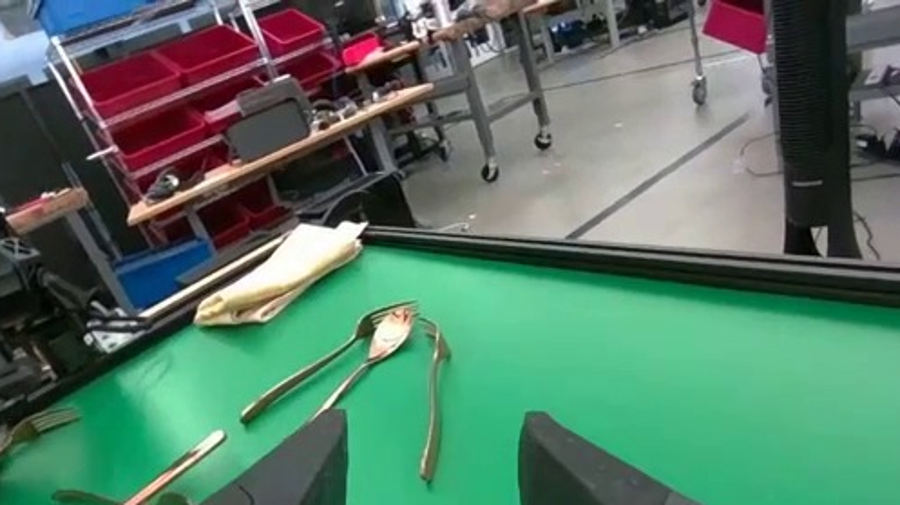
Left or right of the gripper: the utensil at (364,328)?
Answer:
left
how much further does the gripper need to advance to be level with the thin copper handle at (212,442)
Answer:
27.8 cm
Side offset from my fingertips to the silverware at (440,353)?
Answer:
right 3.6 cm
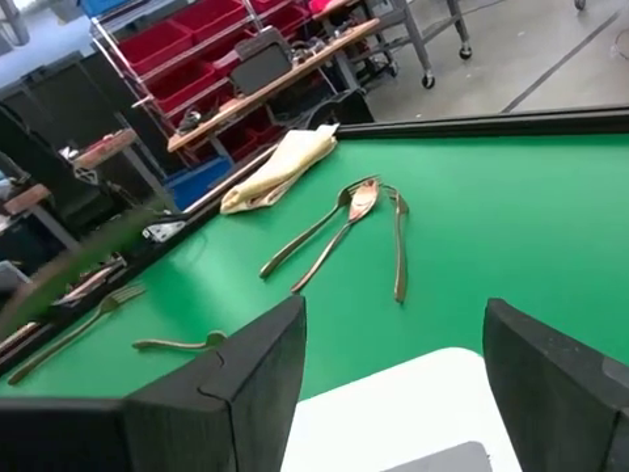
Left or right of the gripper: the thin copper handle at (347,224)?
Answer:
left
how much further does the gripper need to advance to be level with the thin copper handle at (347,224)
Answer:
33.7 cm
